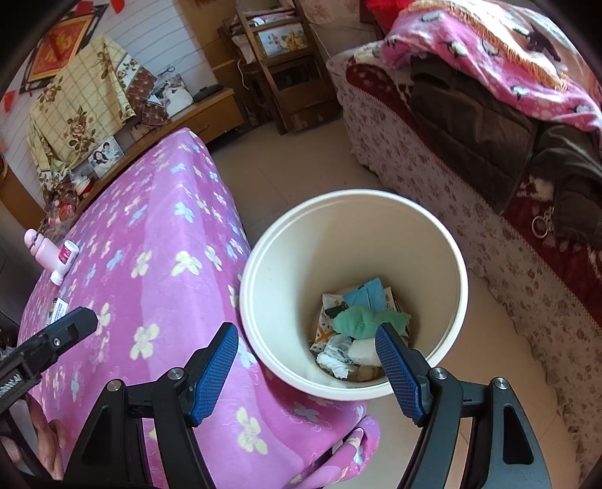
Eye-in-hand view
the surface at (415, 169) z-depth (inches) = 20.8
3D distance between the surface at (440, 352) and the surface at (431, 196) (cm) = 48.6
